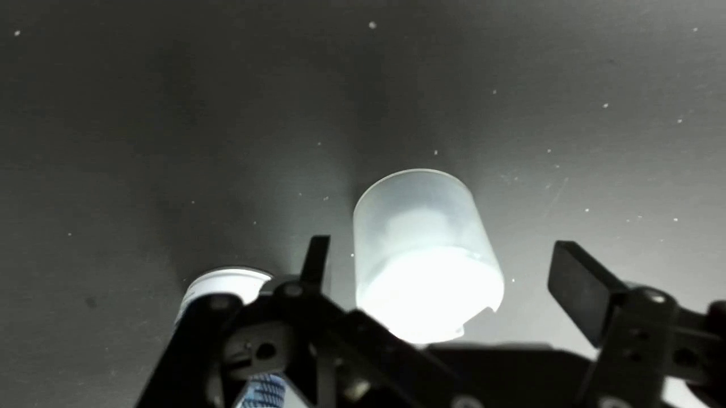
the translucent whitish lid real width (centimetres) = 5.8
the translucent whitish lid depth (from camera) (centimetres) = 17.1
